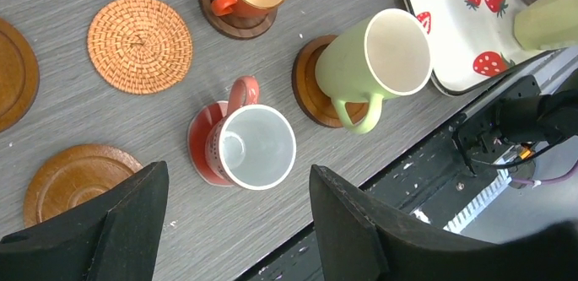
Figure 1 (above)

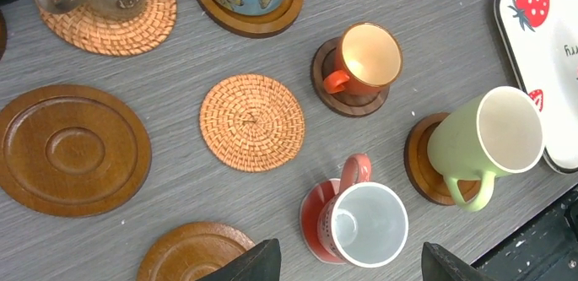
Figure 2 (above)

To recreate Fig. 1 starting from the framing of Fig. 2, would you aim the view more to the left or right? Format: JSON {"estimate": "right"}
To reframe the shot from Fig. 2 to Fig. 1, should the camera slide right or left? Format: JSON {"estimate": "right"}
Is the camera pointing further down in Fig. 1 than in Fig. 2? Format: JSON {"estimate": "yes"}
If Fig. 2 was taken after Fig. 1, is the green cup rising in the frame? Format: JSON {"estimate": "no"}
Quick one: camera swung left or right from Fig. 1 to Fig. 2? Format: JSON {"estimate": "left"}
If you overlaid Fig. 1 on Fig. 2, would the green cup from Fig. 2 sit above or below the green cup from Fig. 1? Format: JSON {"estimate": "below"}
